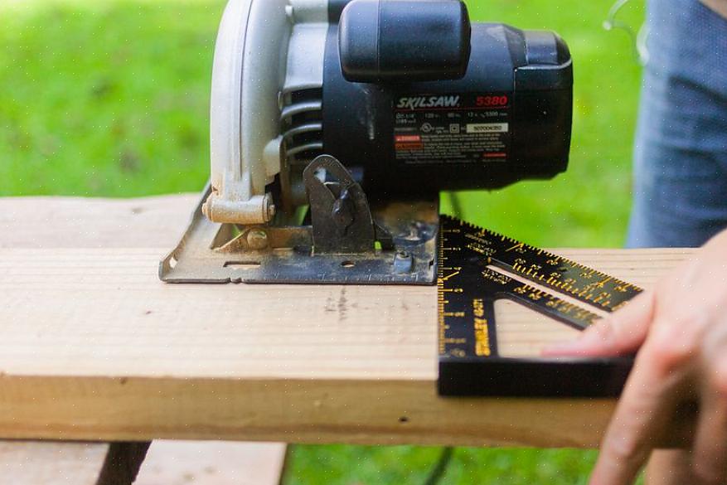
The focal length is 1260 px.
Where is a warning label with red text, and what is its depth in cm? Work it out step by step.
Location: (452, 128)
Edges: (394, 129), (509, 126)
Size in the image = √((509 - 394)² + (129 - 126)²) = 115 px
Physical size ≈ 7.5 cm
Distance from the camera = focal length × physical size / size in the image = 1260 × 7.5 / 115 = 82.2 cm
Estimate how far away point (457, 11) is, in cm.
76.9
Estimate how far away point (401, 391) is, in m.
0.658
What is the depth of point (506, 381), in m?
0.654
